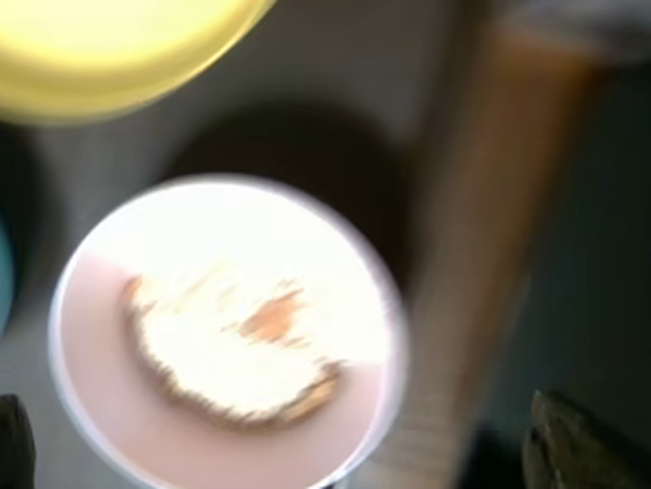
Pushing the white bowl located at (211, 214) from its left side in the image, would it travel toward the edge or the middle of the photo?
the middle

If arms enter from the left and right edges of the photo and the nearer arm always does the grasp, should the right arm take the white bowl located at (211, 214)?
no

